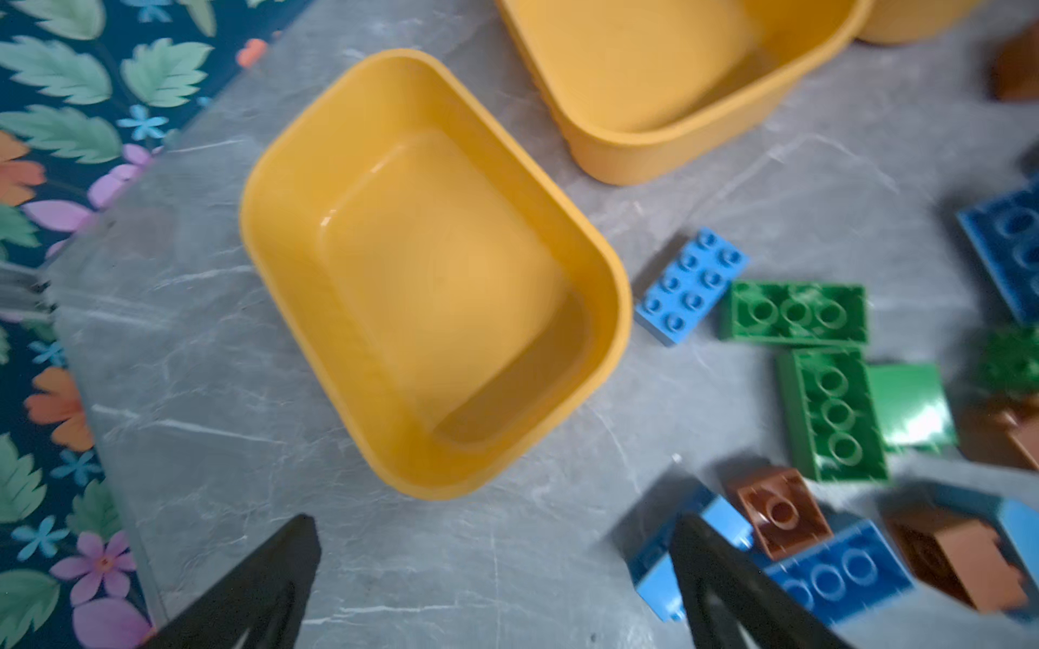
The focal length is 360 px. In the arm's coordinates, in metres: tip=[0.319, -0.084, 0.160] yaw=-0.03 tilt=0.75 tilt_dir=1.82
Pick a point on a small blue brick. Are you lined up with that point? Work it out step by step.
Small blue brick: pixel (690, 287)
Spot straight below the gripper: (554, 471)
Error right in the picture ≈ 0.088 m
Error up in the picture ≈ 0.100 m
Picture right, in the arm's axes = (cos(yaw), sin(yaw)) = (cos(-0.03), sin(-0.03)) = (1.000, -0.030)
Picture up, in the arm's axes = (-sin(yaw), cos(yaw)) = (0.030, 1.000)
Move = error right × picture right + error up × picture up = 0.088 × (1.000, -0.030) + 0.100 × (0.030, 1.000) = (0.091, 0.097) m
New position = tip + move = (0.319, -0.084) + (0.091, 0.097) = (0.410, 0.013) m
Distance to move = √(0.091² + 0.097²) = 0.133 m
Lined up (within 0.02 m)? 0.133 ≥ 0.02, so no
